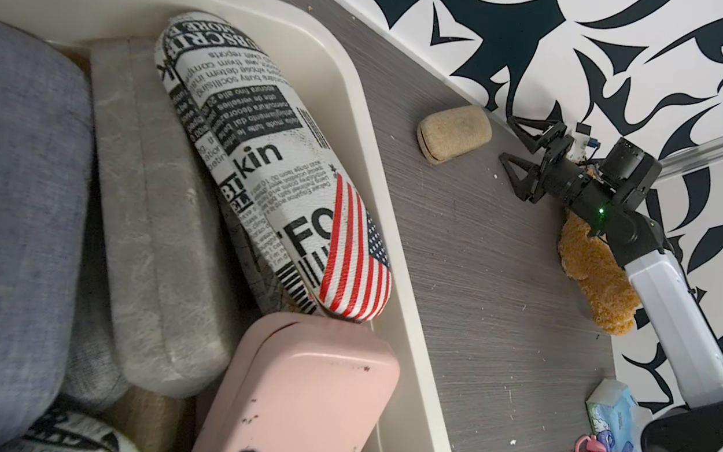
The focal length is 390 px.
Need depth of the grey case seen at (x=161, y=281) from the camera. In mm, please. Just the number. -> 176
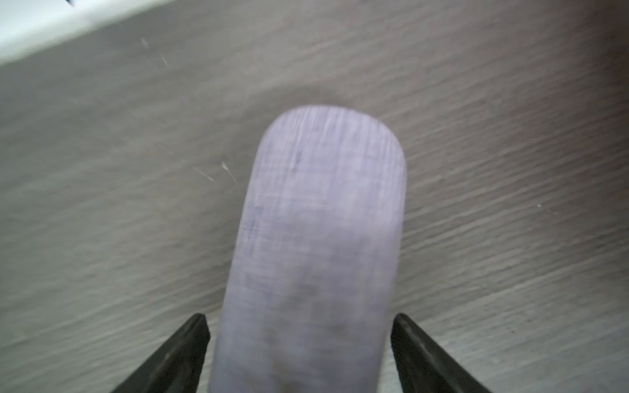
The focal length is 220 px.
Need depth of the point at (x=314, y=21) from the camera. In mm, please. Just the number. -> 128
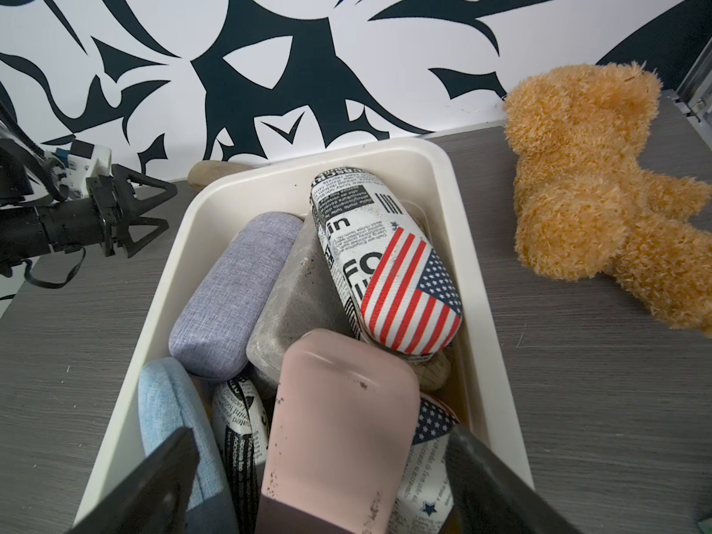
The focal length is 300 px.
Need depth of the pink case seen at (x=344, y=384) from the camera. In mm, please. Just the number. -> 138
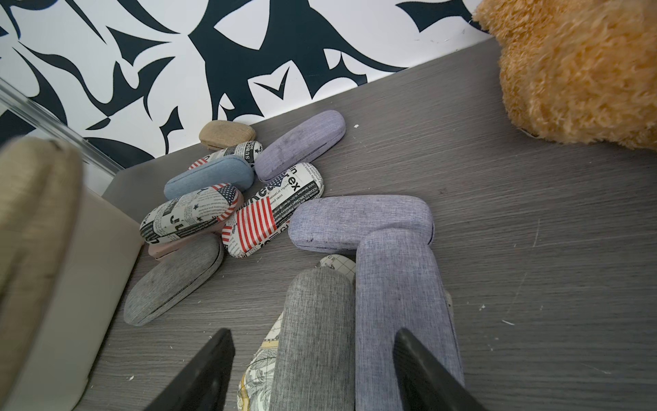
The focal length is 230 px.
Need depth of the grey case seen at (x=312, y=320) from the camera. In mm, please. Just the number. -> 167
